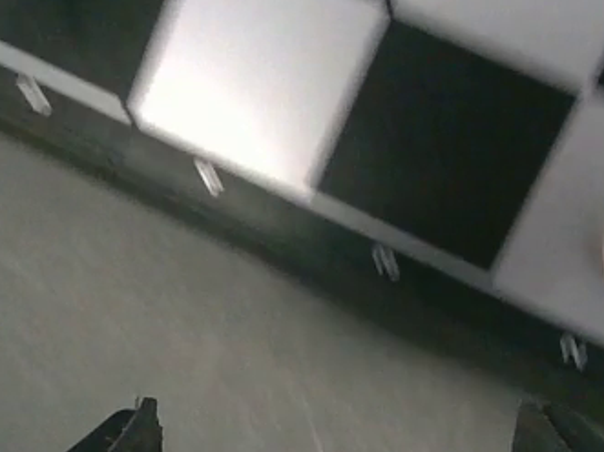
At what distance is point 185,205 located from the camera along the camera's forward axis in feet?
0.389

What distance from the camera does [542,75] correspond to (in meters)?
0.102

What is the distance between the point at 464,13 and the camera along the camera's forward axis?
0.103 metres

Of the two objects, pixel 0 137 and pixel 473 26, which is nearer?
pixel 473 26

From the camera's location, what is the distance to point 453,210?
0.109m

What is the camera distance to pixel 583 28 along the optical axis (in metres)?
0.100

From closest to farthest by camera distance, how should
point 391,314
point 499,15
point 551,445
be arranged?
point 551,445 → point 499,15 → point 391,314

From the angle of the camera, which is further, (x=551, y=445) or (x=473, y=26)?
(x=473, y=26)

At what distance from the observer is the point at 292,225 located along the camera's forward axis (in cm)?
11.5

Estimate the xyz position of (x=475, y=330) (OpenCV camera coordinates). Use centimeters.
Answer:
(2.7, 1.6, 11.3)

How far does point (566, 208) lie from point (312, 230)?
0.127 ft

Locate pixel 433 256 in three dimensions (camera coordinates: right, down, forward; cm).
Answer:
(2.0, 0.5, 11.1)

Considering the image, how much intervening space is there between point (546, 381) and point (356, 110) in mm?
53

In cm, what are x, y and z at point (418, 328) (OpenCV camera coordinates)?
(2.1, 1.8, 12.7)

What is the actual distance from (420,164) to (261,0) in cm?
3.5

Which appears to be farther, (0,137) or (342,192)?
(0,137)

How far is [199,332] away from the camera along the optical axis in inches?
5.38

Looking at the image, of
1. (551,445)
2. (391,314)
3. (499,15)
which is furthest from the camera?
(391,314)

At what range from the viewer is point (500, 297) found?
0.110 metres

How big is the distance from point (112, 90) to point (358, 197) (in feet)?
0.144

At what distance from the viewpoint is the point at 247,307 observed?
13.4cm

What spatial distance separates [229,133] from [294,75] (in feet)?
0.046

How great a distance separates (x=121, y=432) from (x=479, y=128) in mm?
65
